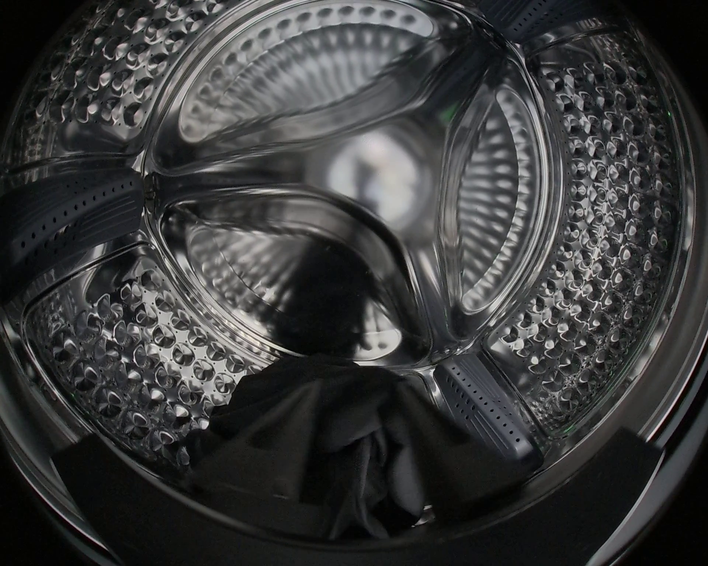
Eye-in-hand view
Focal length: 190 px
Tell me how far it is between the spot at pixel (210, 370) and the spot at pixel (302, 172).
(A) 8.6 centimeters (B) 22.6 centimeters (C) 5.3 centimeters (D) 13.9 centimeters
(B)
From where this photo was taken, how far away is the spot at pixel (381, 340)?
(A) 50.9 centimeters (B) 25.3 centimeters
(B)
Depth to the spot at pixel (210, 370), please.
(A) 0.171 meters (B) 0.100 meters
(A)
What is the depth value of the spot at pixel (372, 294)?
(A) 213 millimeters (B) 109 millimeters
(A)
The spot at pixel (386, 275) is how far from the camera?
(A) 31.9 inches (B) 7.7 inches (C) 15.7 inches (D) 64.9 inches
(B)
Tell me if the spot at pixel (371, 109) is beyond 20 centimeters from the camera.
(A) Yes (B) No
(B)
